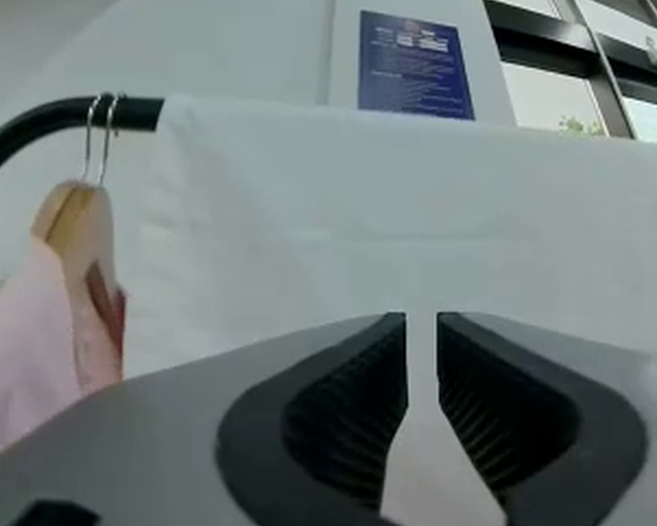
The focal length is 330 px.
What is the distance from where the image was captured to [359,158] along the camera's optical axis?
0.671 ft

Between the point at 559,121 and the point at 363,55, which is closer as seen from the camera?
the point at 363,55

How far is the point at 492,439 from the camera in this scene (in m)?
0.086

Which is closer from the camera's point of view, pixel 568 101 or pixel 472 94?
pixel 472 94

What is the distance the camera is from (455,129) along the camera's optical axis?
0.698 feet

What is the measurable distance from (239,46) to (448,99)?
21.28 inches

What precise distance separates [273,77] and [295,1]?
0.281 metres

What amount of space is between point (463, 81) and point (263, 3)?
0.596 m

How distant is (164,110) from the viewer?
20.2cm

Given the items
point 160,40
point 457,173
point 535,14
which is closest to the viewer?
point 457,173

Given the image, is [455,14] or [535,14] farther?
[535,14]

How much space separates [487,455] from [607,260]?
21.5 centimetres

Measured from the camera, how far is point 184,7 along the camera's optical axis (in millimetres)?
708

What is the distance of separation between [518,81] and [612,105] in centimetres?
53.9

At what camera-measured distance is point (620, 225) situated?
212mm

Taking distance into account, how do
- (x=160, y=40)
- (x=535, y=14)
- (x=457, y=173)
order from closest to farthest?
(x=457, y=173) < (x=160, y=40) < (x=535, y=14)

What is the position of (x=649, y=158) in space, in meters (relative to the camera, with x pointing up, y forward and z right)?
(0.086, 0.226, 0.326)

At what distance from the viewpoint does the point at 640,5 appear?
5.038 ft

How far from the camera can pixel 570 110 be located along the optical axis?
1.182 metres

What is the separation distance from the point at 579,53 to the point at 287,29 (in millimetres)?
1515

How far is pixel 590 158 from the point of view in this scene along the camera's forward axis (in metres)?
0.219

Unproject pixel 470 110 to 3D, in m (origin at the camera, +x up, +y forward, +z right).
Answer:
(0.369, 0.698, 0.344)

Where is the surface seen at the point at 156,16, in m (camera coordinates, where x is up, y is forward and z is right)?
(0.594, 0.699, -0.499)
